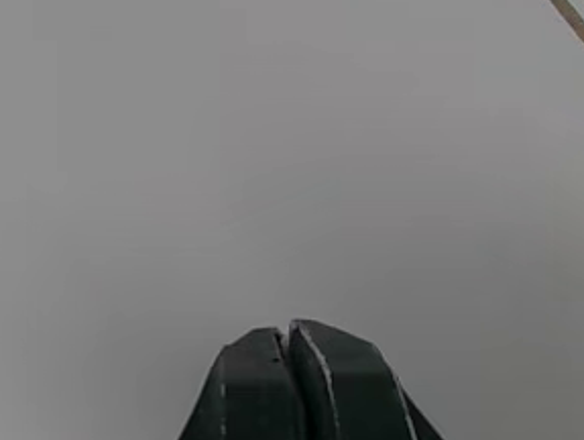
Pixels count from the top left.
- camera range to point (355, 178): 0.116 m
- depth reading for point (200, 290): 0.107 m
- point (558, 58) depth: 0.129 m
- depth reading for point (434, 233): 0.114 m
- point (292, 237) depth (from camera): 0.112 m
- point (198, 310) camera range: 0.105 m
